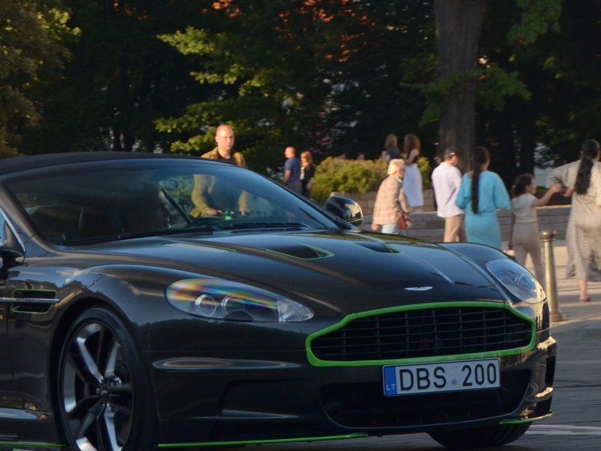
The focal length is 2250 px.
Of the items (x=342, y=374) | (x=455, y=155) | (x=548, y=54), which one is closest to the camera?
(x=342, y=374)

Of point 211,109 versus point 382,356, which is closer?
point 382,356

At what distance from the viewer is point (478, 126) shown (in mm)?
63064

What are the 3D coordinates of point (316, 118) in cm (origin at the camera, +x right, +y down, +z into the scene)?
(45, -297, 6269)

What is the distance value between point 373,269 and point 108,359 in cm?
118

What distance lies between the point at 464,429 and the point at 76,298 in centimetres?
191

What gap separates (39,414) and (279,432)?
122cm

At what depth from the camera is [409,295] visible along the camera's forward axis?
30.4 feet

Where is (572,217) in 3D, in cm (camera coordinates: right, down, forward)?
(303, -9, 2522)

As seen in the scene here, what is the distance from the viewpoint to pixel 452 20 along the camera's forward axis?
51.3 meters

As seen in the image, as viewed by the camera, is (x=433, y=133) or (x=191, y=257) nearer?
(x=191, y=257)

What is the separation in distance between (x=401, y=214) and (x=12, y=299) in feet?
65.4

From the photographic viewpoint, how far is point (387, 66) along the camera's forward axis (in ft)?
199

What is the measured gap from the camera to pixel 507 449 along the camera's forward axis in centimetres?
1025

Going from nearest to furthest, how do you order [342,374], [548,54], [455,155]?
1. [342,374]
2. [455,155]
3. [548,54]

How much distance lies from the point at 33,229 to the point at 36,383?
2.56 ft

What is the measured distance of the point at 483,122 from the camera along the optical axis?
62285mm

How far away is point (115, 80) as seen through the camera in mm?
66705

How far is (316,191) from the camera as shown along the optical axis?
48.6 metres

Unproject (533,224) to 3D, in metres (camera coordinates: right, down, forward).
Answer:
(2.54, -0.01, 24.72)

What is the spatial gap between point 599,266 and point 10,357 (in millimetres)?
15099

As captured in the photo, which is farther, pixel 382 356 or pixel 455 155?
pixel 455 155

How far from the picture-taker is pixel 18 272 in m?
10.0
